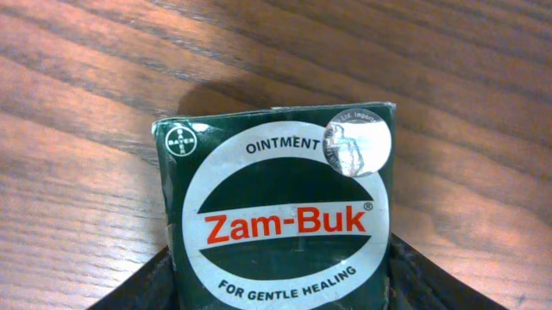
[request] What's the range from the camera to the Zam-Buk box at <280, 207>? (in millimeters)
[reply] 70
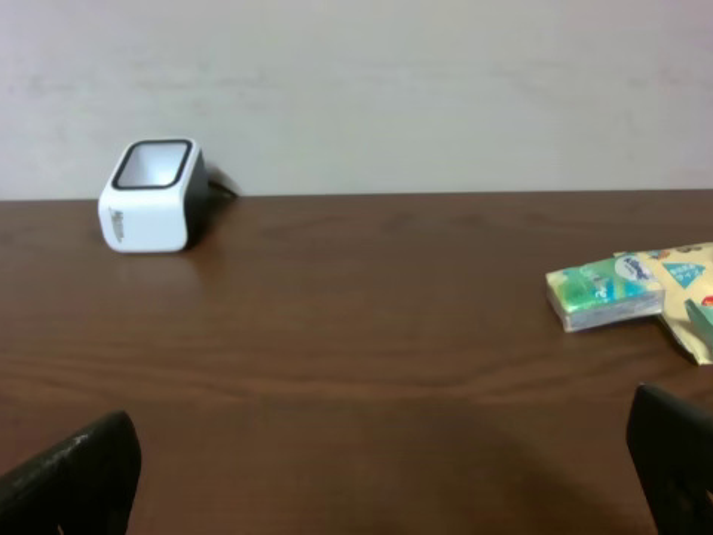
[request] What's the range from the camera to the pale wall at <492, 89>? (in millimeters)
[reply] 539
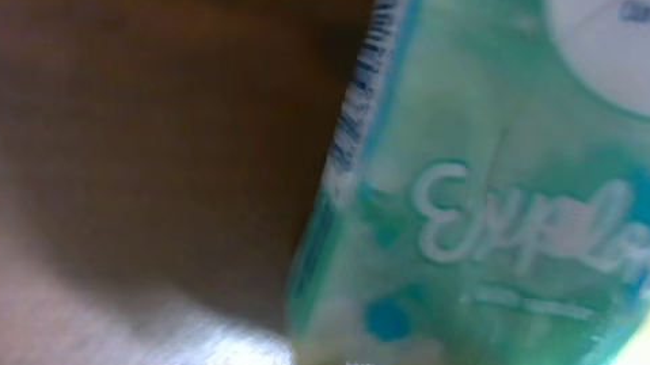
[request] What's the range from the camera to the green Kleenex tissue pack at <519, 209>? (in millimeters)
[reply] 57
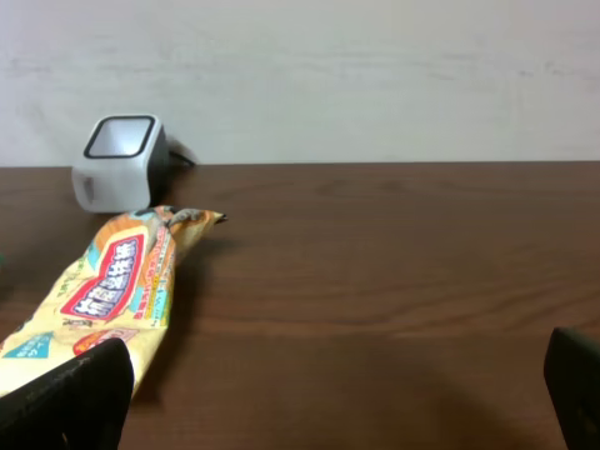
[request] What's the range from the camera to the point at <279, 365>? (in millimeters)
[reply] 296
